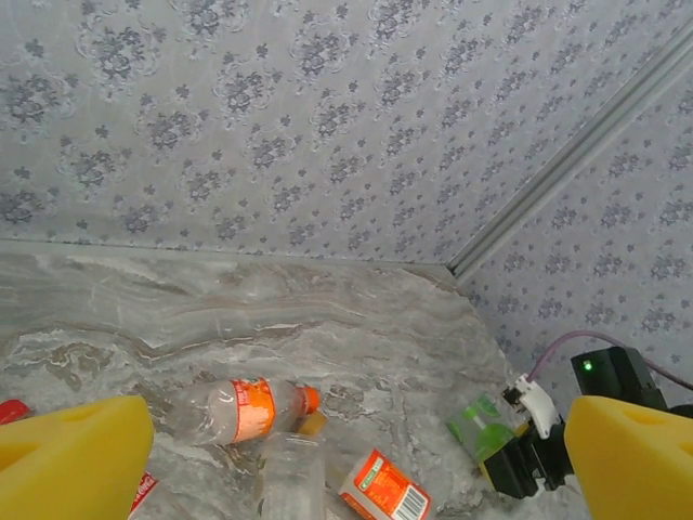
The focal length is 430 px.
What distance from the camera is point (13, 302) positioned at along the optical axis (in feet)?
1.320

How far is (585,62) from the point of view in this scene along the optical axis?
0.612 metres

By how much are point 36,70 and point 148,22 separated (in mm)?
101

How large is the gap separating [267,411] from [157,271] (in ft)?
0.745

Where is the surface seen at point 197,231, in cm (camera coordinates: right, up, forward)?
(-20.4, 3.9, 56.2)

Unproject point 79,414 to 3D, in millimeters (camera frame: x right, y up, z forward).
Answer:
(-52, -29, 80)

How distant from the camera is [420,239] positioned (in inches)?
32.18

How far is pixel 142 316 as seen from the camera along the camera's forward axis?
1.520 ft

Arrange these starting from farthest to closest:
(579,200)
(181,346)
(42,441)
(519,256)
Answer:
(519,256), (579,200), (181,346), (42,441)

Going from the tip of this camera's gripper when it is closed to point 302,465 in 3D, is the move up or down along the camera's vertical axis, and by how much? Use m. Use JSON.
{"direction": "down", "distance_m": 0.156}

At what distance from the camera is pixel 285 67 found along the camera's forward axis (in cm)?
43.5

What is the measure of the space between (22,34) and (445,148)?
1.651 ft

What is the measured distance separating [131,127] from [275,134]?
0.496ft

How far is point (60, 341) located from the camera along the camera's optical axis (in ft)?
1.316

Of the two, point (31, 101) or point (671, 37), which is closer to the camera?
point (31, 101)

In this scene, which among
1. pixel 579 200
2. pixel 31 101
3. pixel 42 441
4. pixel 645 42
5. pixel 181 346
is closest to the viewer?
pixel 42 441

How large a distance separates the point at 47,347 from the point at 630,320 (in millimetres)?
811

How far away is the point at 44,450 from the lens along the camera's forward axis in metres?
0.067

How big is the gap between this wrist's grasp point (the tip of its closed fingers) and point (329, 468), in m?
0.414

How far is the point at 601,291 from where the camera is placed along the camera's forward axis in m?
0.736

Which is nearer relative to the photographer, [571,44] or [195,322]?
[195,322]

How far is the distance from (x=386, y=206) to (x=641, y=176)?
42.6 cm

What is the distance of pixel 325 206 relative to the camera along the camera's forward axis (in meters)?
0.630

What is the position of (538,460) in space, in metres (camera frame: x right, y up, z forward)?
(0.219, -0.234, 0.492)

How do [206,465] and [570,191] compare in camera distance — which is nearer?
[206,465]

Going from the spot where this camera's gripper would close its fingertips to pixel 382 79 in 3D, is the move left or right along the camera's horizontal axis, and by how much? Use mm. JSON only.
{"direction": "right", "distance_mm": 35}

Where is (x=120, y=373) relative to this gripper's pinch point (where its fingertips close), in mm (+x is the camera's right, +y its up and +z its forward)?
(-227, -75, 318)
